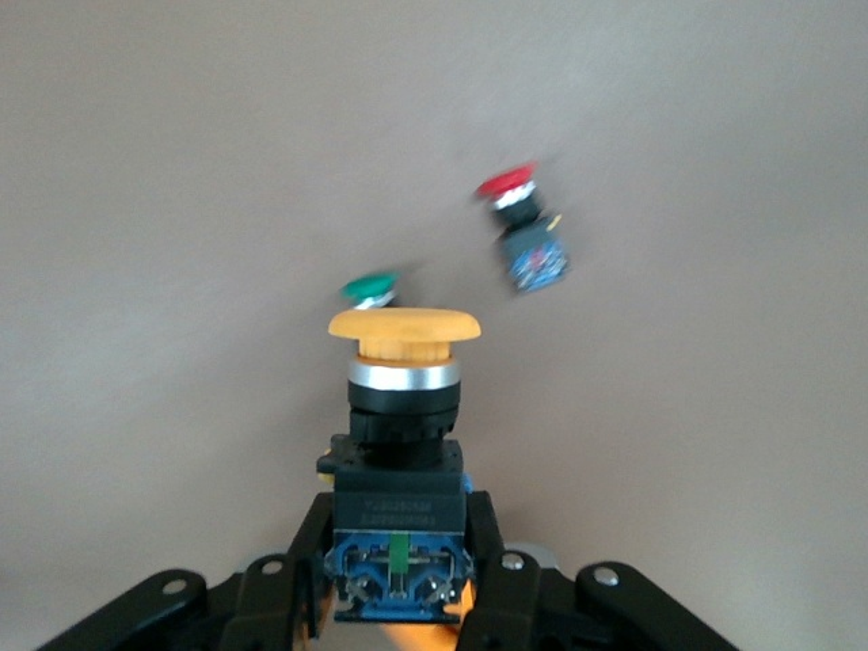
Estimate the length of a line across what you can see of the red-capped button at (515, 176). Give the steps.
Physical size: about 4.0 cm
Opposite edges: (480, 195), (535, 167)
Apparent size = sqrt((535 - 480)^2 + (195 - 167)^2) = 62 px
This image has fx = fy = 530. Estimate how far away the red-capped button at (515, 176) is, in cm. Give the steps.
Depth = focal length * physical size / apparent size = 530 * 4.0 / 62 = 34.2 cm
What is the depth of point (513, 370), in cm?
39.5
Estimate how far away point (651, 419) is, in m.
0.399
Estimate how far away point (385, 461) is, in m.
0.138
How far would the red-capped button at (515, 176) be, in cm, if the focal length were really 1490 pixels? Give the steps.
Depth = focal length * physical size / apparent size = 1490 * 4.0 / 62 = 96.1 cm
